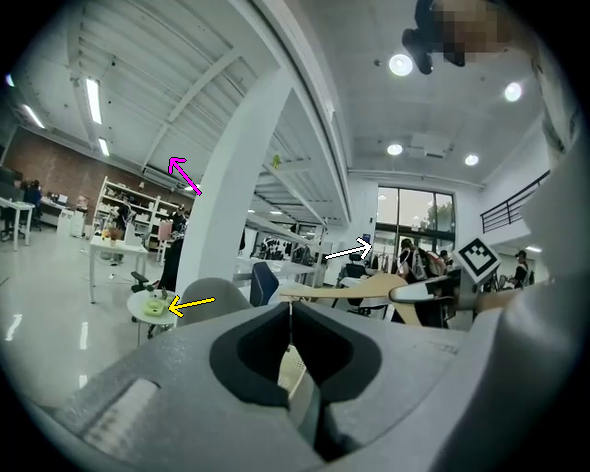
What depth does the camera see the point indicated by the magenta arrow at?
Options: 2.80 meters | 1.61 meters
2.80 meters

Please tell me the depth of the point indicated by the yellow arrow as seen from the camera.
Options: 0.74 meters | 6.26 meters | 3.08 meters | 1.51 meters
0.74 meters

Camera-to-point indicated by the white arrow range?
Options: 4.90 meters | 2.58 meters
4.90 meters

